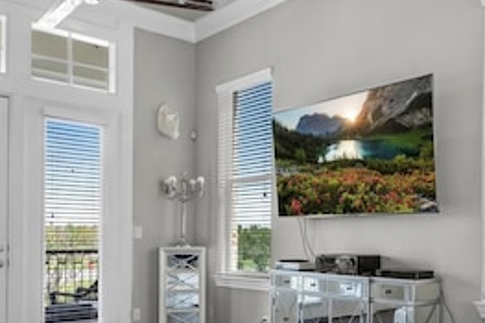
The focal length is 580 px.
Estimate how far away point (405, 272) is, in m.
3.722
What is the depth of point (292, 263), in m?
4.461
